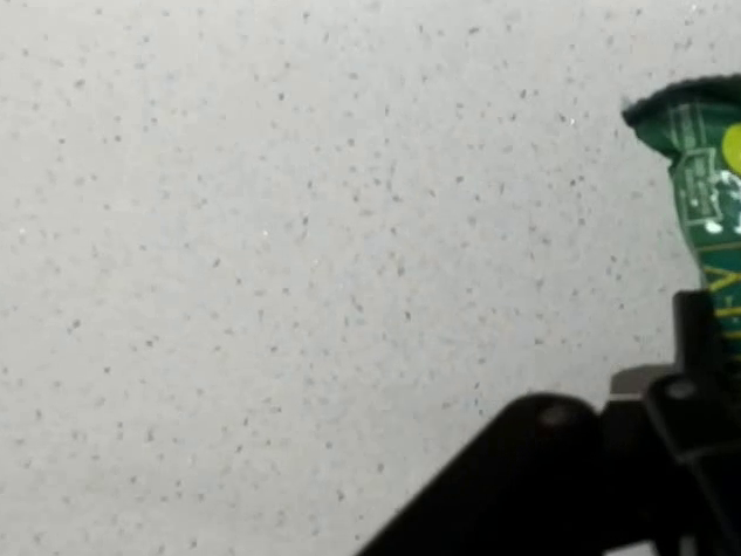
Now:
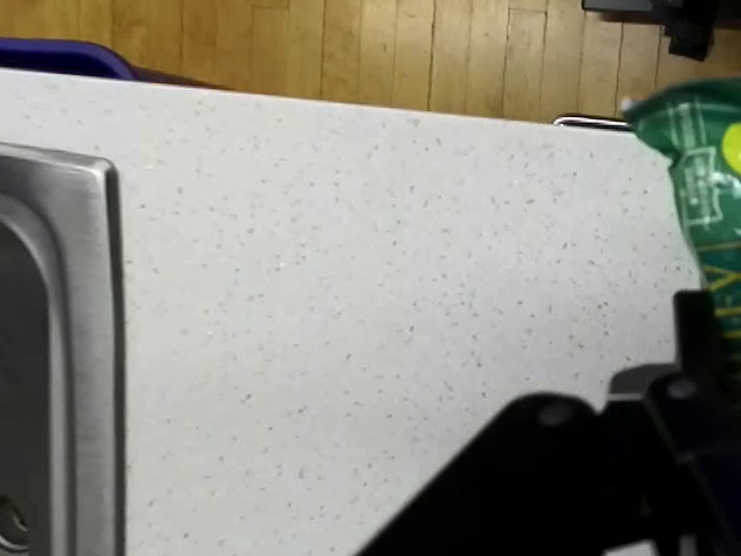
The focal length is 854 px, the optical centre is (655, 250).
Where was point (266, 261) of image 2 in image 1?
[101, 127]
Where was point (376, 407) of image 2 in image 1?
[255, 337]
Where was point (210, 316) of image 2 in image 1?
[23, 208]
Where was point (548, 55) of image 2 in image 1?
hidden
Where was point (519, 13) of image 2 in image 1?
out of view
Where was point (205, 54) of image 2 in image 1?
hidden
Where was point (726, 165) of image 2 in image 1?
moved
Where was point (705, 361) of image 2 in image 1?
on the gripper
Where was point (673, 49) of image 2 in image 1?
out of view
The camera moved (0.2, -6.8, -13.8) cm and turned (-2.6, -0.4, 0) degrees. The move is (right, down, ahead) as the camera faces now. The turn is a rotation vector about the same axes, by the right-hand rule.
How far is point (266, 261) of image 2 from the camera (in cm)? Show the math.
In image 1: (101, 127)
Lens distortion: small
Corrected for the turn = (101, 127) rotated by (2.6, 0.4, 0) degrees = (105, 88)
Shift in y = 88 − 261 = -173 px
Pixels from centre = 88 − 250 = -162 px
Depth = (focal length × move down − pixels from centre × move ahead) ÷ shift = (854 × (-6.8) − (-162) × (-13.8)) ÷ (-173) = (-5807.2 − 2235.6) ÷ (-173) = -8042.8 ÷ (-173) = 46.5 cm
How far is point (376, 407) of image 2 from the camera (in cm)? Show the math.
In image 1: (255, 337)
Lens distortion: small
Corrected for the turn = (255, 337) rotated by (2.6, 0.4, 0) degrees = (264, 298)
Shift in x = 264 − 376 = -112 px
Pixels from centre = 264 − 655 = -391 px
Depth = (focal length × move right − pixels from centre × move ahead) ÷ shift = (854 × 0.2 − (-391) × (-13.8)) ÷ (-112) = (170.8 − 5395.8) ÷ (-112) = -5225 ÷ (-112) = 46.7 cm
